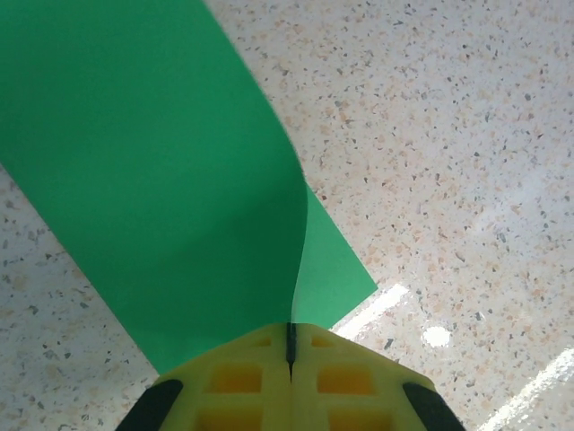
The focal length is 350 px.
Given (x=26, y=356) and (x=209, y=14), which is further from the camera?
(x=209, y=14)

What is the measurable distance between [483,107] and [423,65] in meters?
0.04

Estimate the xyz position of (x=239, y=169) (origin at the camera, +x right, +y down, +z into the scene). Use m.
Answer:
(-0.020, -0.020, 0.150)

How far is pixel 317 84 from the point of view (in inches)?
6.33

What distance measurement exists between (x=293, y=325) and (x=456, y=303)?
11.3 centimetres

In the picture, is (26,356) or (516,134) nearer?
(26,356)

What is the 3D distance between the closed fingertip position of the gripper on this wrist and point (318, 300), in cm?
6.1

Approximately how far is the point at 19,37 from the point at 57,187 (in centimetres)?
6.2

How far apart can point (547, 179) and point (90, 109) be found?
0.733 ft

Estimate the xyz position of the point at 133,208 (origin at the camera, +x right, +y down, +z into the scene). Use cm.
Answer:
(-6.1, -0.3, 13.9)

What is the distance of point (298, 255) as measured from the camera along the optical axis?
15.2 centimetres

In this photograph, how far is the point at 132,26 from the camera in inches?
5.73

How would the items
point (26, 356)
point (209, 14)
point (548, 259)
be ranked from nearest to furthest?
point (26, 356) < point (209, 14) < point (548, 259)

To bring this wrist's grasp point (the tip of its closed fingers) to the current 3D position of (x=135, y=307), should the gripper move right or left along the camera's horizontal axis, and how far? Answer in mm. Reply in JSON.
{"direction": "left", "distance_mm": 61}

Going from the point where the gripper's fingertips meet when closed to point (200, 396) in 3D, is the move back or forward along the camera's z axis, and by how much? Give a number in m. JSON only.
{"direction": "back", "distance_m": 0.035}

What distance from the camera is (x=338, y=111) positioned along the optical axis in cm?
16.2

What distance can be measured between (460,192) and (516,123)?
0.171ft

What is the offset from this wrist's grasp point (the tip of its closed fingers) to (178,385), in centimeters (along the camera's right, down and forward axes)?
(-2.0, -0.4, -3.2)

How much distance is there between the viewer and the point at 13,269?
0.426 ft

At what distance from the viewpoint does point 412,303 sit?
16.2 centimetres

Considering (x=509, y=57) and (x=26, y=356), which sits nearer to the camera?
(x=26, y=356)

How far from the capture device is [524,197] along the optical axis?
179 millimetres

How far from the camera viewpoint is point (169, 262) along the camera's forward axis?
140 millimetres

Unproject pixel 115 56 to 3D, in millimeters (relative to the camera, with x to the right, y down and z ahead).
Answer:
(-71, -66, 143)

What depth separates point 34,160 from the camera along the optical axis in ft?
0.44

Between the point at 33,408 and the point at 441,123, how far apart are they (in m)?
0.21

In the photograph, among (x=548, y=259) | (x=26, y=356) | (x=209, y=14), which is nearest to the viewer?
(x=26, y=356)
